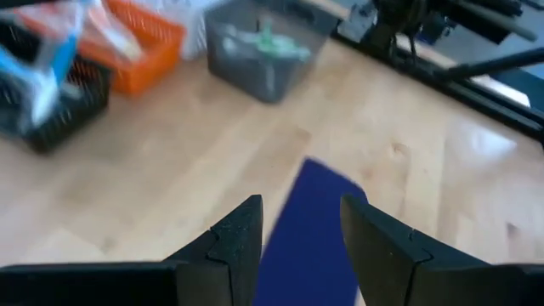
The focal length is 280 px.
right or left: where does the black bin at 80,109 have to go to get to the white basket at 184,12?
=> right
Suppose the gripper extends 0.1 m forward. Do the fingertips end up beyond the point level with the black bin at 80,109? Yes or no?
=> no
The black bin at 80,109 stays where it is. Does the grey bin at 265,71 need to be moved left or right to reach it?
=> left
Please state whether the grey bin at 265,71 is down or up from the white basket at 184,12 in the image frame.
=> down
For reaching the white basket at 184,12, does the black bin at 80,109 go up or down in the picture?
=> up
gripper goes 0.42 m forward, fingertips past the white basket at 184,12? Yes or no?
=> yes
